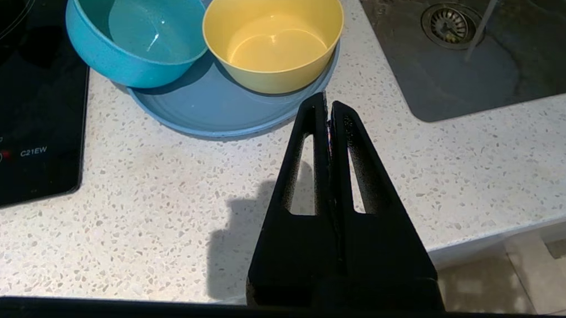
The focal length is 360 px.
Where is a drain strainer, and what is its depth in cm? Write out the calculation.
Location: (451, 19)
Edges: (422, 15), (474, 33)
Span in the image = sqrt((474 - 422)^2 + (33 - 15)^2) = 55 px
Real span ≈ 8.9 cm
Depth = focal length * real span / span in the image = 360 * 8.9 / 55 = 58.3 cm
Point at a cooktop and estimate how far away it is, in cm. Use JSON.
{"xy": [10, 72], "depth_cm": 34.7}
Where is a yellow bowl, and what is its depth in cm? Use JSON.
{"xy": [272, 22], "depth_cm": 35.1}
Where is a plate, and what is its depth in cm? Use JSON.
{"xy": [203, 105], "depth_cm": 31.6}
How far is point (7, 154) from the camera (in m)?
0.304
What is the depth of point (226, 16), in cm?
33.1
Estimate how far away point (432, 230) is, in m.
0.273
